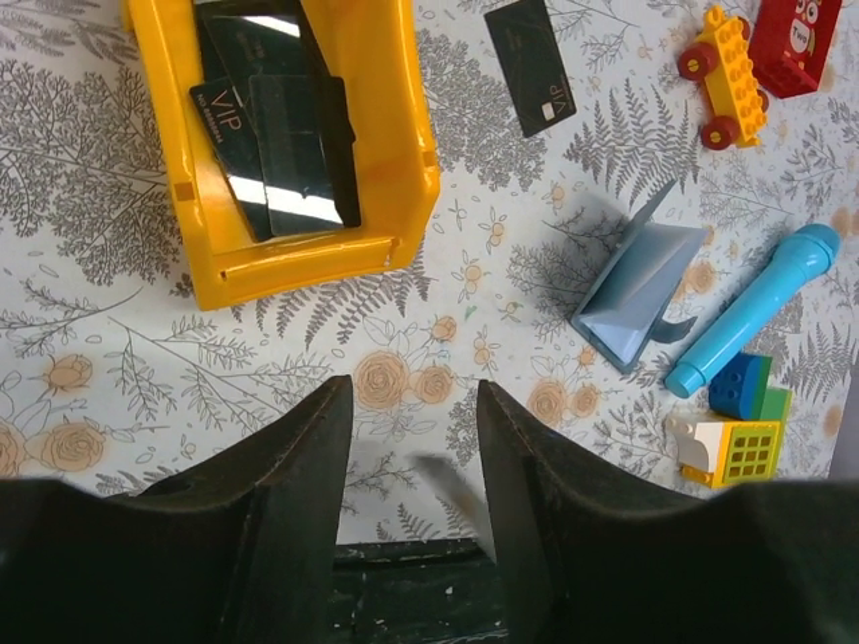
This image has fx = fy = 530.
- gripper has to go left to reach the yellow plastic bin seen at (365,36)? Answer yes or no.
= Yes
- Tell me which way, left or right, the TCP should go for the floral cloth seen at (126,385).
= left
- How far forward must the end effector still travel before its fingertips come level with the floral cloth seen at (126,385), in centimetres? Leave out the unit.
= 7.2
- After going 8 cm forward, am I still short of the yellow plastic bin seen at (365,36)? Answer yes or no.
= Yes
